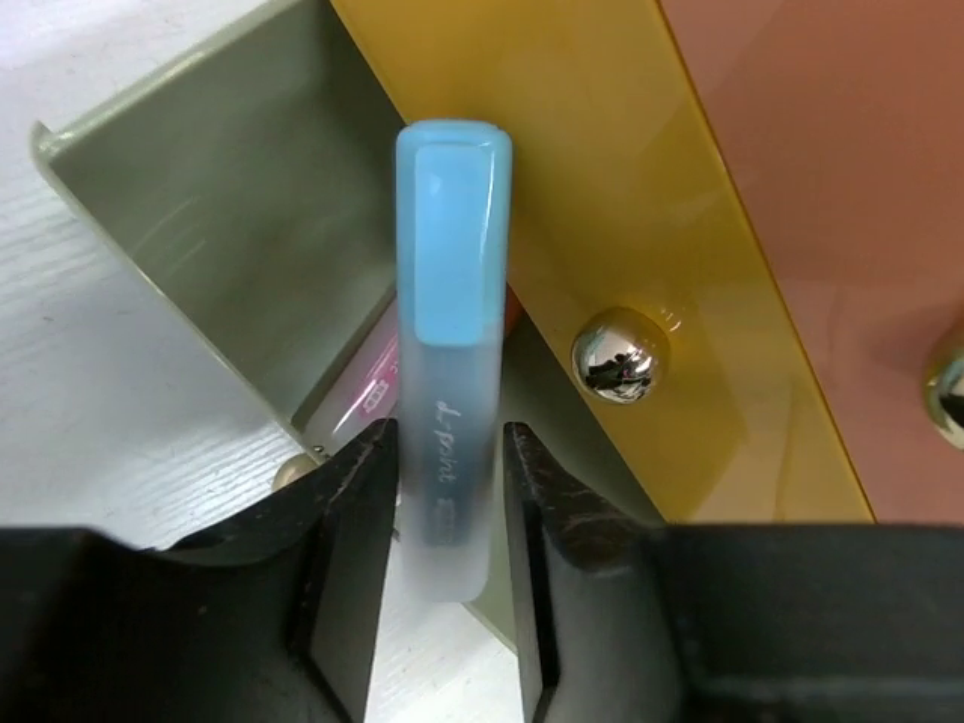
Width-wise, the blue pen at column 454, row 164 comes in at 0.02 m.
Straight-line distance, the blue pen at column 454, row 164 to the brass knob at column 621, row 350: 0.06 m.
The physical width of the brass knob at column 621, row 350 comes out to 0.02 m.
